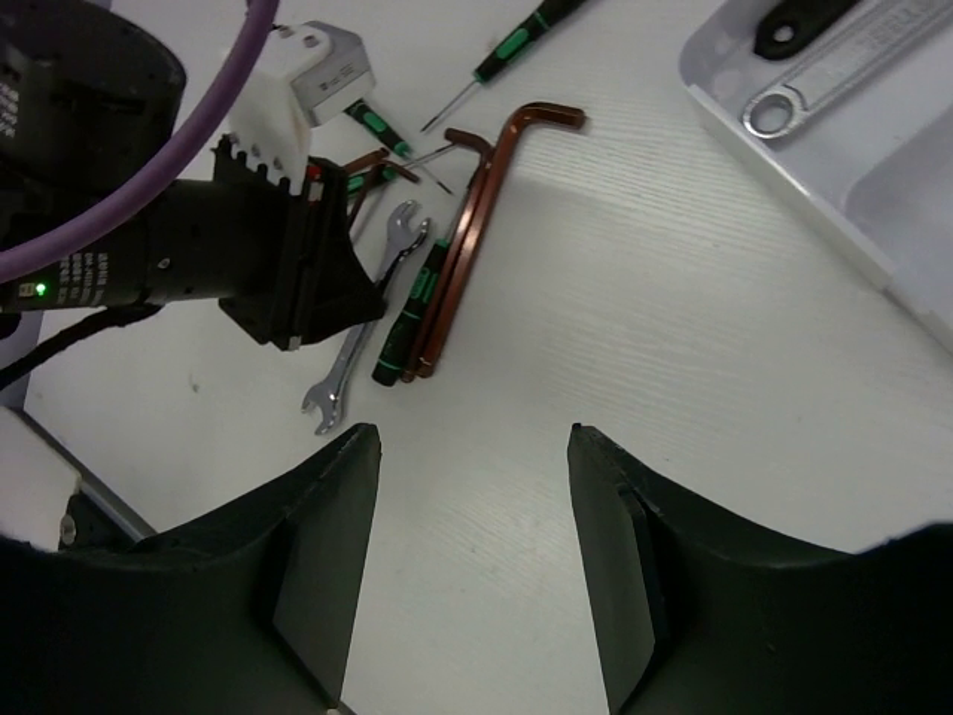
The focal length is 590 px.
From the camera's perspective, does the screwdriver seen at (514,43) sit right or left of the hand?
Right

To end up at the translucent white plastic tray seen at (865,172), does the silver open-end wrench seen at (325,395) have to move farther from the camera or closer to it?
Closer

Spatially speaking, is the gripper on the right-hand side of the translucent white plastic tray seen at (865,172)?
No

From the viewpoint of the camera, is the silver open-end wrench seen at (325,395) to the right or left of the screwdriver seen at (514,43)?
Left

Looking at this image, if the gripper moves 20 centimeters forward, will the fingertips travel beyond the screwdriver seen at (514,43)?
No

